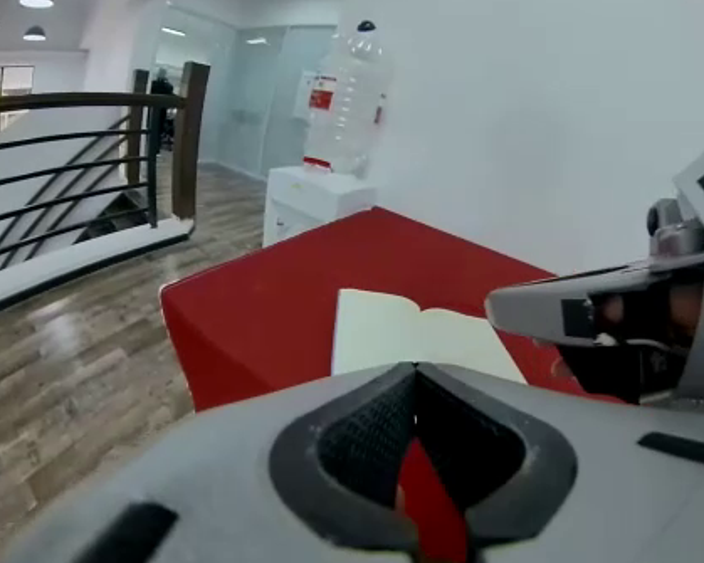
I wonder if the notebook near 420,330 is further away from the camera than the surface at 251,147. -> Nope.
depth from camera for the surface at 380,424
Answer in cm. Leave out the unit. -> 8.8
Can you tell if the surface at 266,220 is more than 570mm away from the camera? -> Yep.
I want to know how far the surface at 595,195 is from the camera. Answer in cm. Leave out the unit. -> 55.8
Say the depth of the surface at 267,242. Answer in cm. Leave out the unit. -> 94.0
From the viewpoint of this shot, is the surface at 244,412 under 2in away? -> Nope.
